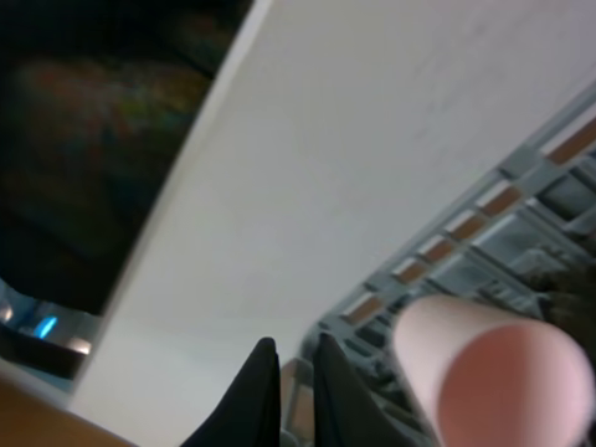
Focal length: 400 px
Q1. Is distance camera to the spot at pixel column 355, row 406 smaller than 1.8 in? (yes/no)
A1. no

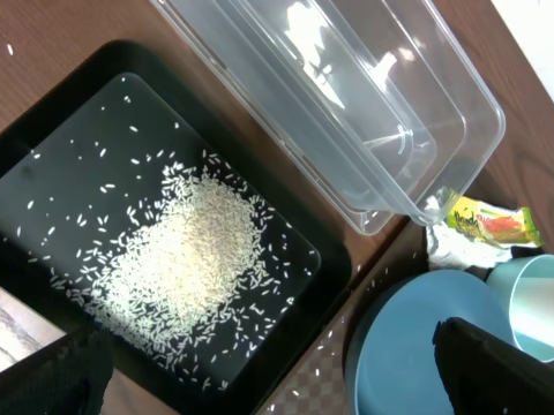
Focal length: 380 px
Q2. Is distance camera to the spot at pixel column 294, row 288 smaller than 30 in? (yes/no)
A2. yes

